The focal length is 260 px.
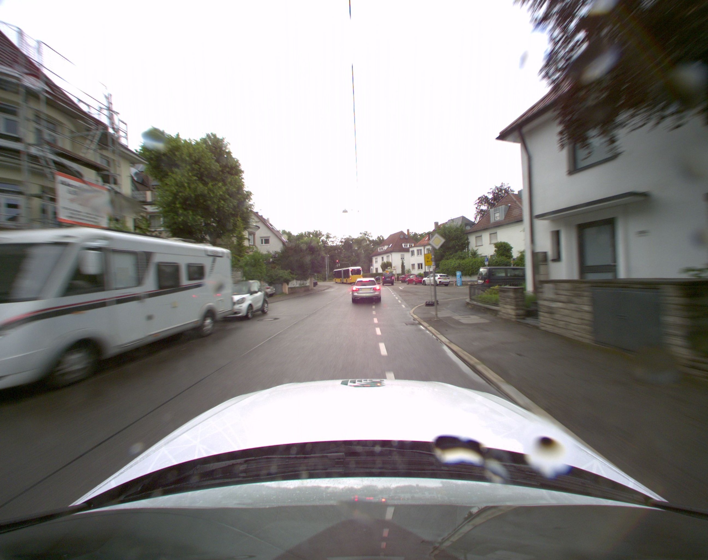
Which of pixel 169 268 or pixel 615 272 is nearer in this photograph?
pixel 169 268

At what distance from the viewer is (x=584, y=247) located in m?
8.08

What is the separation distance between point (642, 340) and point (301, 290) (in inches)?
1232

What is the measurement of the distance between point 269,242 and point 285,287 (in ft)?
60.5

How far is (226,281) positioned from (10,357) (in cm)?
535

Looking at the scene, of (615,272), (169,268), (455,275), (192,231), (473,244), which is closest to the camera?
(169,268)

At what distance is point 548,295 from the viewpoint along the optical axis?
6341 mm

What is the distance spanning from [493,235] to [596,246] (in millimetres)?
31575

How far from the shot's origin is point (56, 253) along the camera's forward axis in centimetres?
417

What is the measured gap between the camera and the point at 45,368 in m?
3.66

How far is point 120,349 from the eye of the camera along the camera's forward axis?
482 centimetres

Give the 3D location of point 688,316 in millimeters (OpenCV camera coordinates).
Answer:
(4598, 526, 3693)

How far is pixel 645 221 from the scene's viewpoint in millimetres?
6602

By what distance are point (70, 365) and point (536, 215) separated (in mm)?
11571

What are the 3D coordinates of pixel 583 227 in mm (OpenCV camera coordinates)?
(6861, -1517, 8081)

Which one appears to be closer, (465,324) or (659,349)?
(659,349)

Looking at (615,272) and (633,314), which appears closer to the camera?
(633,314)

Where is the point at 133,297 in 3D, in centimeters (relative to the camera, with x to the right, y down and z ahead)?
(-435, 37, 512)

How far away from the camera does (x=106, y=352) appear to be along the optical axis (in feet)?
14.9

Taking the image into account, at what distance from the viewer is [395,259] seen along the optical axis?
2690 inches

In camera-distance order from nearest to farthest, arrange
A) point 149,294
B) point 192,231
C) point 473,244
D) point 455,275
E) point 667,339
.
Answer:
point 667,339
point 149,294
point 192,231
point 455,275
point 473,244

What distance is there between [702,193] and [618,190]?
5.09 feet

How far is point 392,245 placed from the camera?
7020 cm
